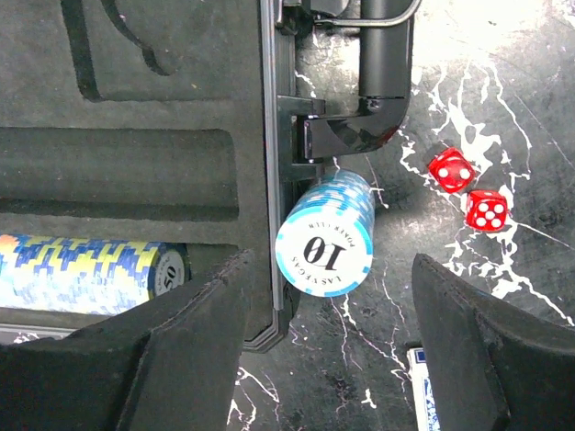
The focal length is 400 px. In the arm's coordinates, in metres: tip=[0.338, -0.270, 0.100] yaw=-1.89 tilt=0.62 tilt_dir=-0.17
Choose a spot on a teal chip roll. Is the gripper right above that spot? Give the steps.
Teal chip roll: at (325, 252)
Where the gripper would land: (334, 251)
Error right in the image ≈ -0.004 m
Error up in the image ≈ -0.001 m
Image right, in the arm's axes = (cos(yaw), sin(yaw)) = (cos(-1.89), sin(-1.89)) = (-0.314, -0.949)
Image up, in the arm's axes = (-sin(yaw), cos(yaw)) = (0.949, -0.314)
Move = error right × image right + error up × image up = -0.004 × (-0.314, -0.949) + (-0.001) × (0.949, -0.314) = (0.000, 0.004) m
Target = tip + move = (0.338, -0.270) + (0.000, 0.004) = (0.338, -0.266) m
Length of the move = √(0.000² + 0.004²) = 0.004 m
Lined up (within 0.02 m)? 0.004 < 0.02, so yes
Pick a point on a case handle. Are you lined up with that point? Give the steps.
Case handle: at (385, 54)
Where the gripper would land: (334, 251)
Error right in the image ≈ 0.018 m
Error up in the image ≈ 0.079 m
Image right, in the arm's axes = (cos(yaw), sin(yaw)) = (cos(-1.89), sin(-1.89)) = (-0.314, -0.949)
Image up, in the arm's axes = (-sin(yaw), cos(yaw)) = (0.949, -0.314)
Move = error right × image right + error up × image up = 0.018 × (-0.314, -0.949) + 0.079 × (0.949, -0.314) = (0.069, -0.042) m
Target = tip + move = (0.338, -0.270) + (0.069, -0.042) = (0.407, -0.312) m
Length of the move = √(0.069² + (-0.042)²) = 0.081 m
Lined up (within 0.02 m)? 0.081 ≥ 0.02, so no
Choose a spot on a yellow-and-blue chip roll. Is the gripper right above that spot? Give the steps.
Yellow-and-blue chip roll: at (65, 270)
Where the gripper would land: (334, 251)
Error right in the image ≈ -0.123 m
Error up in the image ≈ -0.016 m
Image right, in the arm's axes = (cos(yaw), sin(yaw)) = (cos(-1.89), sin(-1.89)) = (-0.314, -0.949)
Image up, in the arm's axes = (-sin(yaw), cos(yaw)) = (0.949, -0.314)
Move = error right × image right + error up × image up = -0.123 × (-0.314, -0.949) + (-0.016) × (0.949, -0.314) = (0.023, 0.122) m
Target = tip + move = (0.338, -0.270) + (0.023, 0.122) = (0.361, -0.148) m
Length of the move = √(0.023² + 0.122²) = 0.124 m
Lined up (within 0.02 m)? 0.124 ≥ 0.02, so no
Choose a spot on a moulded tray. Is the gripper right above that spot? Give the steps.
Moulded tray: at (139, 100)
Where the gripper would land: (334, 251)
Error right in the image ≈ -0.084 m
Error up in the image ≈ 0.057 m
Image right, in the arm's axes = (cos(yaw), sin(yaw)) = (cos(-1.89), sin(-1.89)) = (-0.314, -0.949)
Image up, in the arm's axes = (-sin(yaw), cos(yaw)) = (0.949, -0.314)
Move = error right × image right + error up × image up = -0.084 × (-0.314, -0.949) + 0.057 × (0.949, -0.314) = (0.080, 0.062) m
Target = tip + move = (0.338, -0.270) + (0.080, 0.062) = (0.418, -0.208) m
Length of the move = √(0.080² + 0.062²) = 0.101 m
Lined up (within 0.02 m)? 0.101 ≥ 0.02, so no
